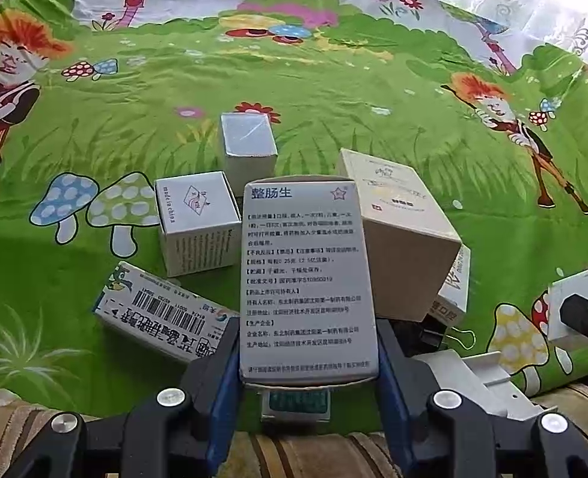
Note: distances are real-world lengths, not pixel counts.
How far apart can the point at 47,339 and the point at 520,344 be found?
30.5 centimetres

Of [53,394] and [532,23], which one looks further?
[532,23]

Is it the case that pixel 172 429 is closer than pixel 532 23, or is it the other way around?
pixel 172 429

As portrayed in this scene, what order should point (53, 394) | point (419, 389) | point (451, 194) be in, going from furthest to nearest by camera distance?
point (451, 194)
point (53, 394)
point (419, 389)

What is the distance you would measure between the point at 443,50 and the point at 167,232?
513mm

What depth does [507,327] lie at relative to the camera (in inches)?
9.00

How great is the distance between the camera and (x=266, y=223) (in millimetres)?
117

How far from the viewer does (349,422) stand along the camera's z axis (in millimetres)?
178

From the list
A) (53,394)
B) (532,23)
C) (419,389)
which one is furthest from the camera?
(532,23)

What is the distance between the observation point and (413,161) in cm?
31.0

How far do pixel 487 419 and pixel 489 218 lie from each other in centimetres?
26.4

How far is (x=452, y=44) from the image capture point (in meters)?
0.501

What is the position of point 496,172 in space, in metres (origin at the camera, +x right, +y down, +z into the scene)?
(0.206, -0.067, 0.332)

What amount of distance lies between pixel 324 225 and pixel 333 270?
1.6 cm

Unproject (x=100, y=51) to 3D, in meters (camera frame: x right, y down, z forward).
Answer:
(-0.218, -0.206, 0.334)

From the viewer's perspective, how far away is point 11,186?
0.216 m

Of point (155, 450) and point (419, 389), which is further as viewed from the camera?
point (419, 389)

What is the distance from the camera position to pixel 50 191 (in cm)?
22.2

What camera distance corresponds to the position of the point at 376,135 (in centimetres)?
32.1

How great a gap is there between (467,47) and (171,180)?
55.5 cm

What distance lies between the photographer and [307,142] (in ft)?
0.973

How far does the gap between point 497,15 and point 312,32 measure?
0.429 metres

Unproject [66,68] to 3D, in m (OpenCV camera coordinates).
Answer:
(-0.240, -0.175, 0.305)
